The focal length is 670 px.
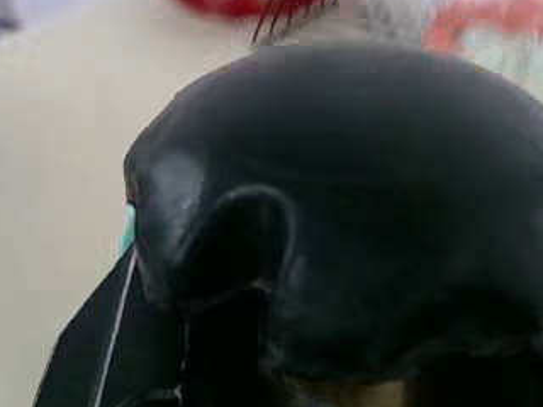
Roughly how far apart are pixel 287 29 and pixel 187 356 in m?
0.69

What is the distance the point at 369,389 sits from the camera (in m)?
0.07

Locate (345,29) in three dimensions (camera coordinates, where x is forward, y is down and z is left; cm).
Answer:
(71.7, -19.0, -8.0)

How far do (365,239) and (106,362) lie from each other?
2.7 centimetres

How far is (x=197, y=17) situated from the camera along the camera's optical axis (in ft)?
2.53

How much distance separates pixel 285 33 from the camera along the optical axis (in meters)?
0.72

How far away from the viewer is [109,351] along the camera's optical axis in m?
0.07

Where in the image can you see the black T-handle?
[358, 195]

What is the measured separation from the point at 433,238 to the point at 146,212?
26 mm

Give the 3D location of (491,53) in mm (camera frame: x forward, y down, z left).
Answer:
(568, -129, -189)

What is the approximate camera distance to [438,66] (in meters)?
0.07

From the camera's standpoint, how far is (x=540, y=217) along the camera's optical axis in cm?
6.0

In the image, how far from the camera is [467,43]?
58.2 centimetres

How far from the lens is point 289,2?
2.402 ft
